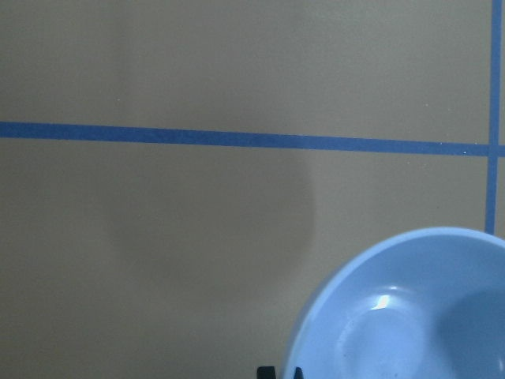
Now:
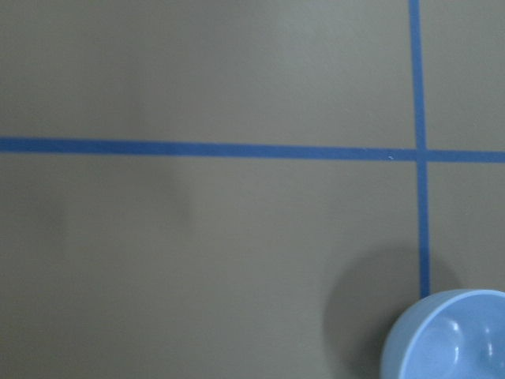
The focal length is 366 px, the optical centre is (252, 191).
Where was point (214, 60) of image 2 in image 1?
[302, 51]
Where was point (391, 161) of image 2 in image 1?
[465, 155]
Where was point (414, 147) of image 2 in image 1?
[487, 143]
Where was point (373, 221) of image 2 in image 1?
[445, 214]
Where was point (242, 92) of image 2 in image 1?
[328, 84]
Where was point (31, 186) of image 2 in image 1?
[130, 174]
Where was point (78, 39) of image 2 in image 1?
[174, 28]
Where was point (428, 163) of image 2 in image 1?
[498, 158]
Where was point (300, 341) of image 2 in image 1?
hidden
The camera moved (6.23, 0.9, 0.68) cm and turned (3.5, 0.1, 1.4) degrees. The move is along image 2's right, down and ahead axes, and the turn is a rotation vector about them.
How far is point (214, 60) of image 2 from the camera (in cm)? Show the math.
Same point in image 1: (302, 51)
Lens distortion: small
Corrected for the turn = (302, 51) rotated by (-3.5, -0.1, -1.4) degrees = (297, 75)
Shift in x = 297 - 214 = 83 px
Pixels from centre = 297 - 252 = 45 px
Depth = (focal length × move right - pixels from centre × move ahead) / shift = (366 × 6.23 - 45 × 0.68) / 83 = (2280.18 - 30.6) / 83 = 2249.58 / 83 = 27.1 cm
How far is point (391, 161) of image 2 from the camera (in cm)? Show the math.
Same point in image 1: (465, 155)
Lens distortion: small
Corrected for the turn = (465, 155) rotated by (-3.5, -0.1, -1.4) degrees = (463, 172)
Shift in x = 463 - 391 = 72 px
Pixels from centre = 463 - 252 = 211 px
Depth = (focal length × move right - pixels from centre × move ahead) / shift = (366 × 6.23 - 211 × 0.68) / 72 = (2280.18 - 143.48) / 72 = 2136.7 / 72 = 29.7 cm
